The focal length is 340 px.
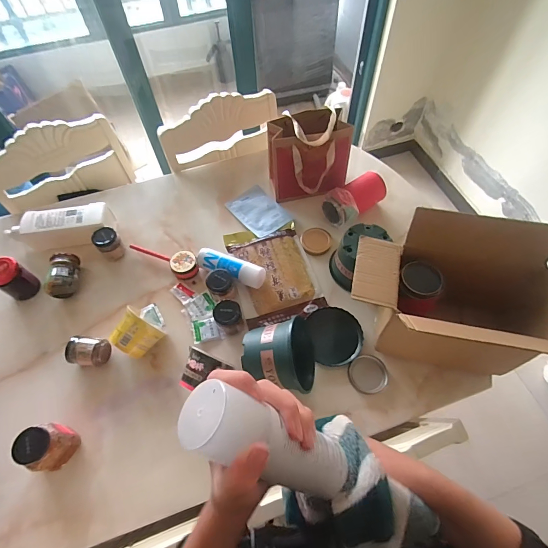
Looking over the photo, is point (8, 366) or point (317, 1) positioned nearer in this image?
point (8, 366)

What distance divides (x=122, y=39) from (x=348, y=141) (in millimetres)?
1108

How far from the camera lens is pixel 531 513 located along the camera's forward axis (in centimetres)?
137.7

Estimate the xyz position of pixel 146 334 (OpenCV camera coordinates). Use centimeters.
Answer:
(-25.6, 12.1, 67.8)

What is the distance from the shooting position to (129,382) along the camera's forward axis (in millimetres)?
684

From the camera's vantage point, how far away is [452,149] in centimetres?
176.2

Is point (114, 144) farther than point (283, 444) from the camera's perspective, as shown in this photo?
Yes

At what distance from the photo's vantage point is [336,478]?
0.967 ft

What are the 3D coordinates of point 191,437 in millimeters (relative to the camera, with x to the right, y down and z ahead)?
(-57, 111, 231)

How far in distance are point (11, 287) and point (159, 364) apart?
1.338 feet

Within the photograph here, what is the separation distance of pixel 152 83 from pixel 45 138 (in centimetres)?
147.6

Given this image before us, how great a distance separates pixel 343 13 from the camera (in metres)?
2.160

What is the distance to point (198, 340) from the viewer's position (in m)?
0.734

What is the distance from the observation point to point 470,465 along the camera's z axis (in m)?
1.503

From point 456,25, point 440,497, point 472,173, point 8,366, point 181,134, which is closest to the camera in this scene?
point 440,497

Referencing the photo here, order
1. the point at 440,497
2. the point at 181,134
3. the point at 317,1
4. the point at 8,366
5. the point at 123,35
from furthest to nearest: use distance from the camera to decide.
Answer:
1. the point at 317,1
2. the point at 123,35
3. the point at 181,134
4. the point at 8,366
5. the point at 440,497

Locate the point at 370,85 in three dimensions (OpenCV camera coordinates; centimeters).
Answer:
(47.4, -92.7, 166.1)

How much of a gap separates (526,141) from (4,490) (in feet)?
6.284

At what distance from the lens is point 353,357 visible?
69.7 cm

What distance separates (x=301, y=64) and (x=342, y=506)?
2.525 metres

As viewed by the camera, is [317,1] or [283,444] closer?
[283,444]

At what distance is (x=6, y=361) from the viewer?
0.740 meters

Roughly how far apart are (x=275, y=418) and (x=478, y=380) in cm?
58.7
